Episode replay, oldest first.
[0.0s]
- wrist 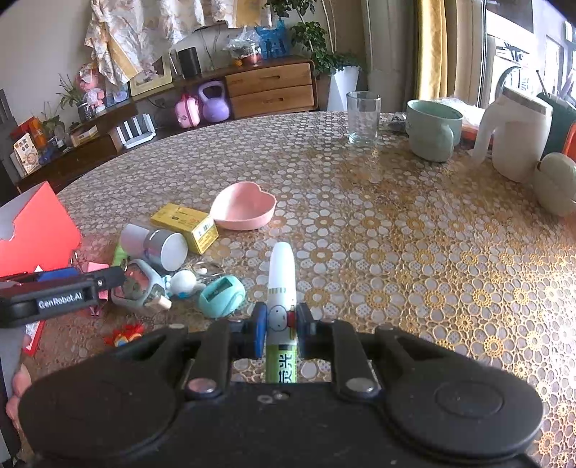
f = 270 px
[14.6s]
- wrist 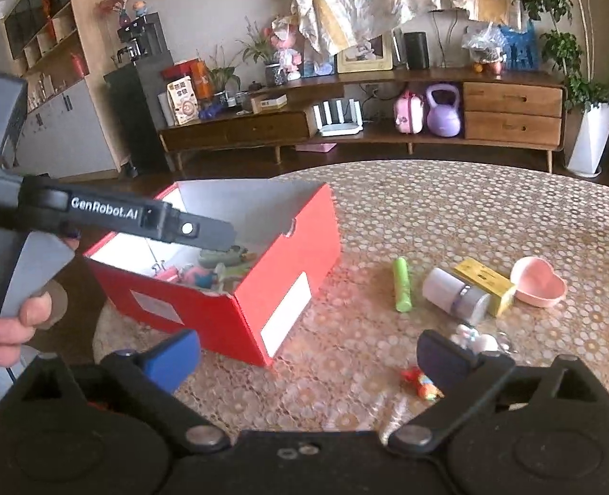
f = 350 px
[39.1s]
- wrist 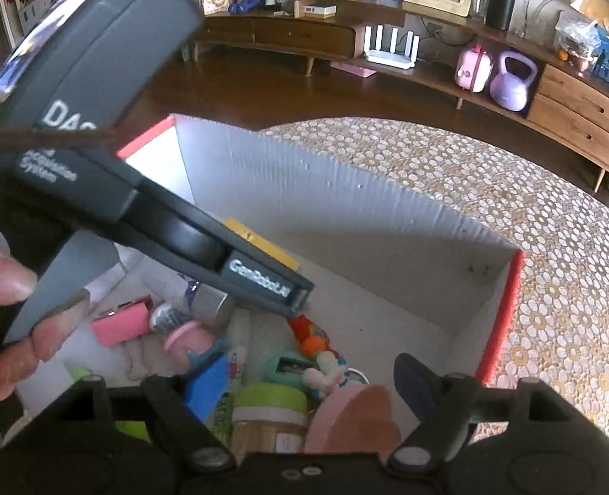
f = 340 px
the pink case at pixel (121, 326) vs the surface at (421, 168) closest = The pink case at pixel (121, 326).
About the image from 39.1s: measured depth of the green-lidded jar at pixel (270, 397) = 6.9 inches.
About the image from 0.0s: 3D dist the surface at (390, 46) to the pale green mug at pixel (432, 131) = 55.9 inches.
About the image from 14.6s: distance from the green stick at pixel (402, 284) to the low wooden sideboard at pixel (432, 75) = 60.4 inches.
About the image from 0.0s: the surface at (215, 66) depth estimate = 60.2 inches.
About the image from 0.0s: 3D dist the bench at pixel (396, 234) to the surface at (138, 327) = 10.0 inches.
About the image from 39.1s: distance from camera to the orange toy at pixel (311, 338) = 8.4 inches.
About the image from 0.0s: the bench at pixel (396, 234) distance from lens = 9.8 inches.
